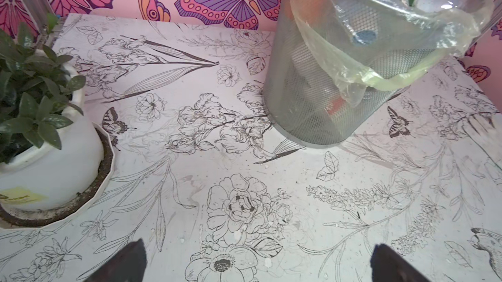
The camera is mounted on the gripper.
- I wonder which is closer to the gripper fingertips, the bin @ column 315, row 109 or the green plant @ column 27, row 122.
- the green plant
